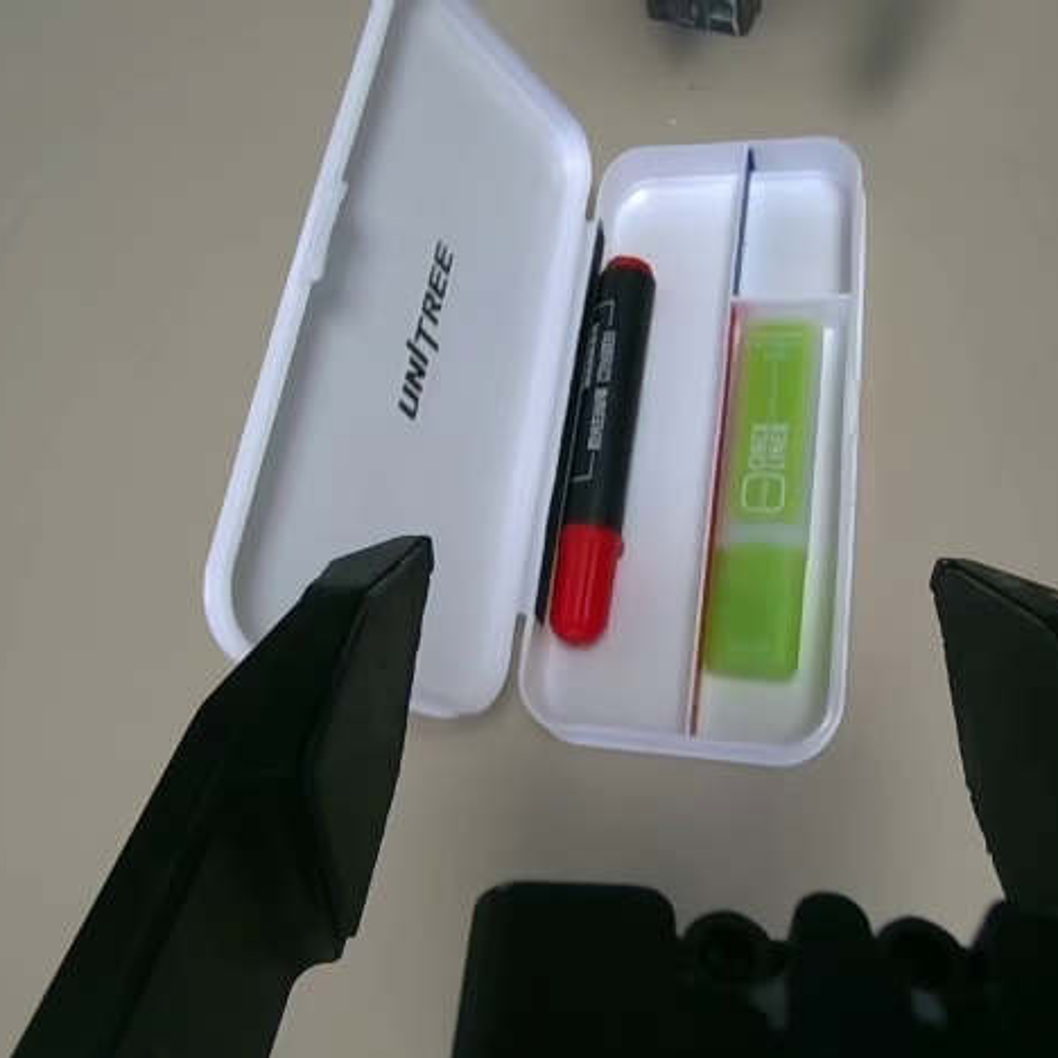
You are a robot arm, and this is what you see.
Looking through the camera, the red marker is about 0.250 m away.
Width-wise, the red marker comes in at 0.016 m.
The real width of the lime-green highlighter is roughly 0.025 m.
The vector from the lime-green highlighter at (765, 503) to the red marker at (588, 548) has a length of 0.050 m.
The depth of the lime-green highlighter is 0.245 m.
